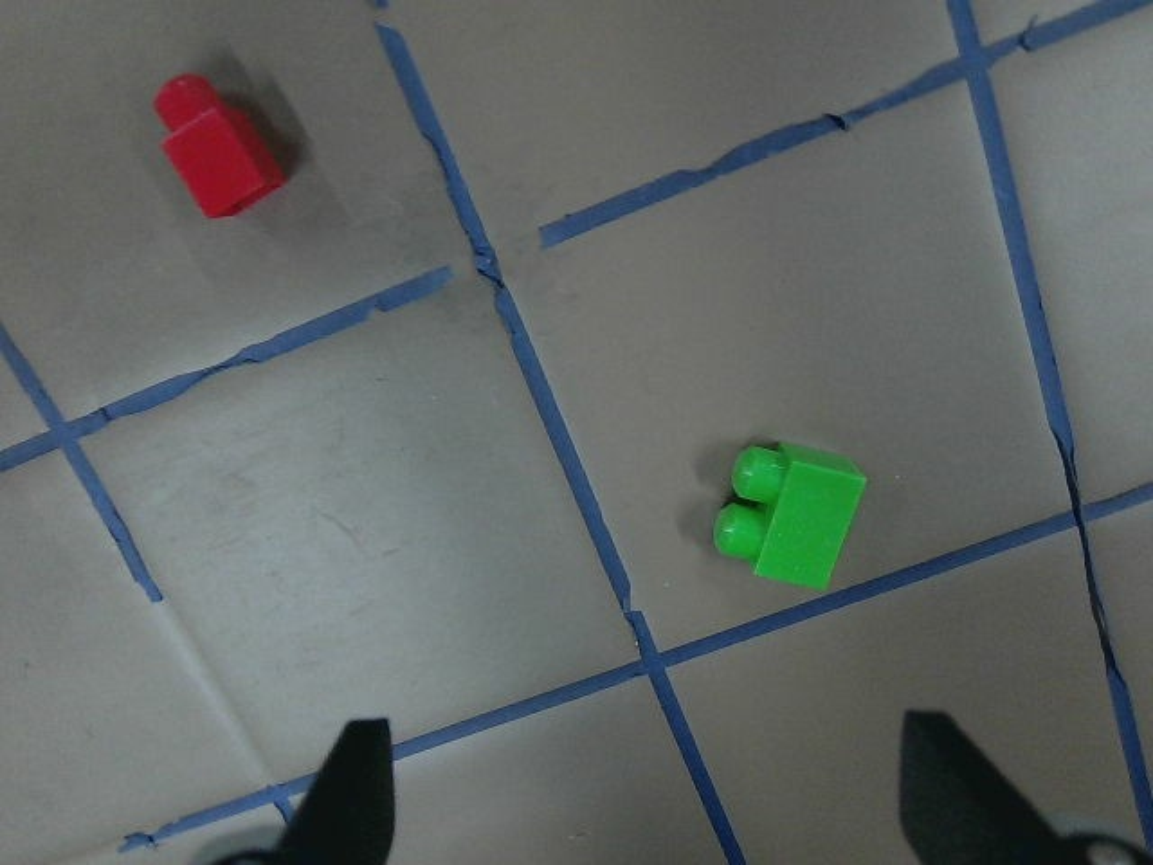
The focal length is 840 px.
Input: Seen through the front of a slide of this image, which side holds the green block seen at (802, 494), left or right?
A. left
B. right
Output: B.
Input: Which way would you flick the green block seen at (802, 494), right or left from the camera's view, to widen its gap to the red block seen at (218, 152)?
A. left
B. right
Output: B.
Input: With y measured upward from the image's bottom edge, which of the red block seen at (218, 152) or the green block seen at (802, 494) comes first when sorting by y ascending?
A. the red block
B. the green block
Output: B.
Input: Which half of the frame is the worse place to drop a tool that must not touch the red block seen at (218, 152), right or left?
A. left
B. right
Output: A.
